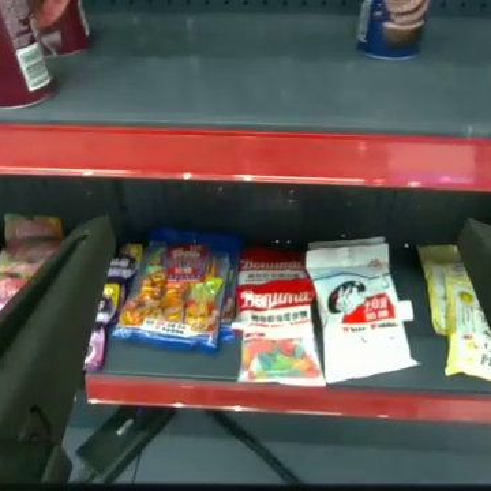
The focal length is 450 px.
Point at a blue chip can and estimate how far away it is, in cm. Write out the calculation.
Position in the image: (400, 25)
Edges: (359, 29), (423, 29)
Size in the image = 423 - 359 = 64 px
Actual size: about 6.3 cm
Distance from the camera = focal length * actual size / size in the image = 450 * 6.3 / 64 = 44.3 cm
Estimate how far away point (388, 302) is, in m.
0.690
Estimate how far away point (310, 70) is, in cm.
43.4
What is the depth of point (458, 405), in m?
0.644
